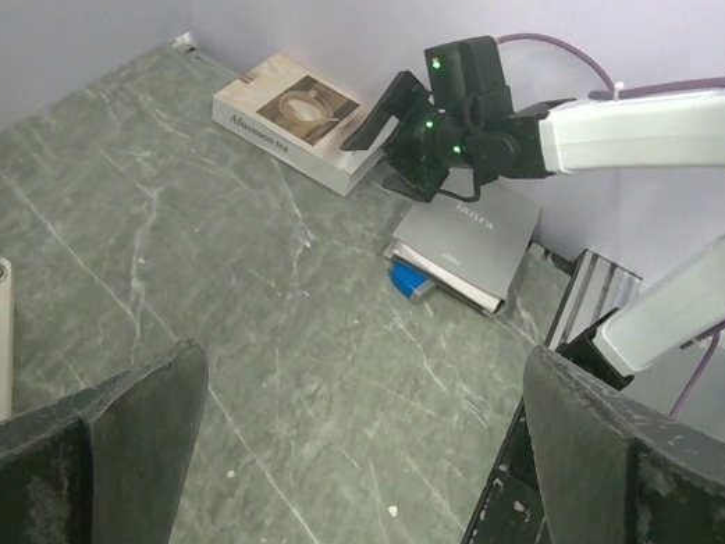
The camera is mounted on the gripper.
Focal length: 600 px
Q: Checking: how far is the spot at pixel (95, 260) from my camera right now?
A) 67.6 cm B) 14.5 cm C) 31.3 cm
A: A) 67.6 cm
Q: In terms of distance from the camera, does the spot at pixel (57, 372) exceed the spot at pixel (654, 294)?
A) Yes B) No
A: A) Yes
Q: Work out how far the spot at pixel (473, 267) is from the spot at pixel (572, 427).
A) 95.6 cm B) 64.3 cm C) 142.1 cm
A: B) 64.3 cm
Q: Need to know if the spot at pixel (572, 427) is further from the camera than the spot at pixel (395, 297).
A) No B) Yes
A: A) No
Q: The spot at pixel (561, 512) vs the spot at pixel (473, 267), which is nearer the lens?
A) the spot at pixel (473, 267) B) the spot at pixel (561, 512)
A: B) the spot at pixel (561, 512)
